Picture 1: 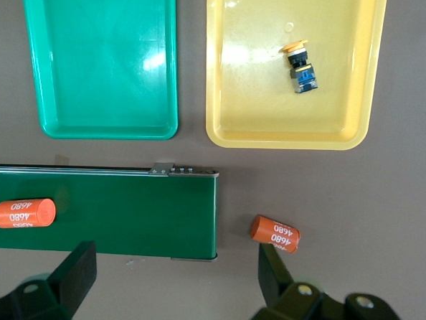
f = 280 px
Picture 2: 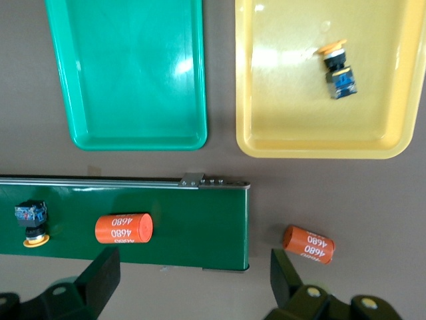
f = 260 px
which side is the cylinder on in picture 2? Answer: Left
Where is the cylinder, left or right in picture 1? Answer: Left
